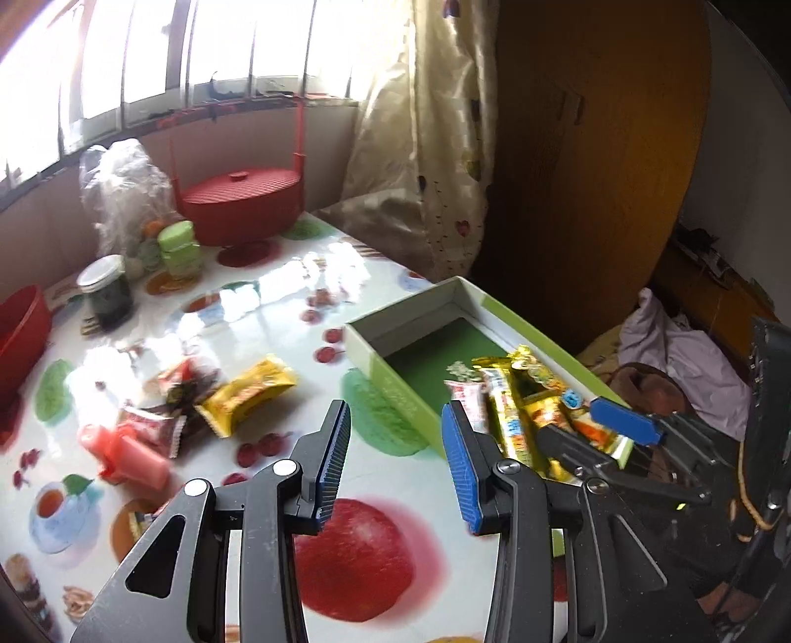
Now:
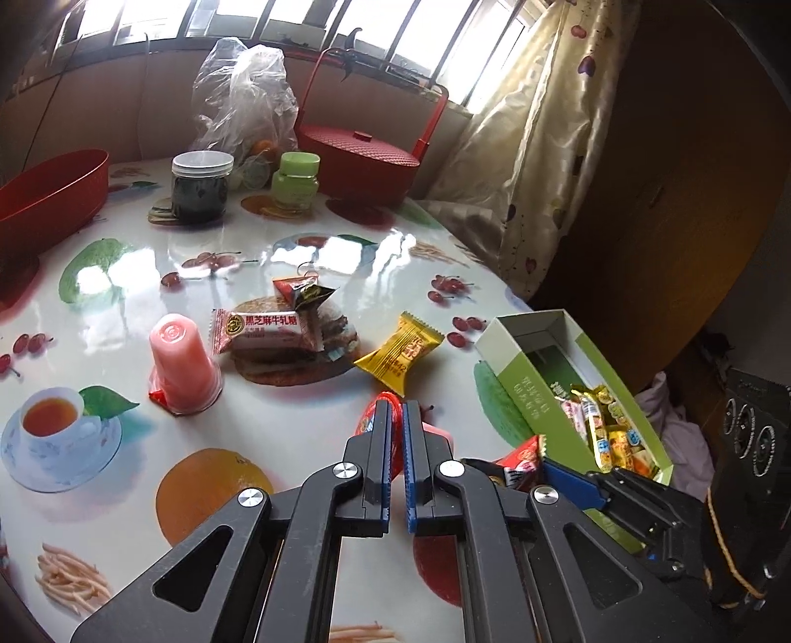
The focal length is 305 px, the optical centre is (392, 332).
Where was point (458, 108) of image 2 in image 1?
[341, 102]
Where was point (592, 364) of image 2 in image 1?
[508, 325]
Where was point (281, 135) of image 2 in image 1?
[162, 213]
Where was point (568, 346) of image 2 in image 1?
[478, 313]
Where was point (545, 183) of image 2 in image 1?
[448, 140]
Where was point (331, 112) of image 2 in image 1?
[214, 161]
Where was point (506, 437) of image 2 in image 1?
[377, 444]
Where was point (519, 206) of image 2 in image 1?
[428, 174]
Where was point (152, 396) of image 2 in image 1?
[99, 473]
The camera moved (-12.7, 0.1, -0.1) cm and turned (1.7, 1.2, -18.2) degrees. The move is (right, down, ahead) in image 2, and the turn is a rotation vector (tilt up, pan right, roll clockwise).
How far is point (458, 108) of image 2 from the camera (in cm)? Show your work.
Match in image 1: (341, 102)
Lens distortion: too large to triangulate
Depth by eye ≈ 62.4 cm
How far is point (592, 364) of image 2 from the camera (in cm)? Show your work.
Match in image 1: (508, 325)
Lens distortion: too large to triangulate
Depth by eye ≈ 29.8 cm
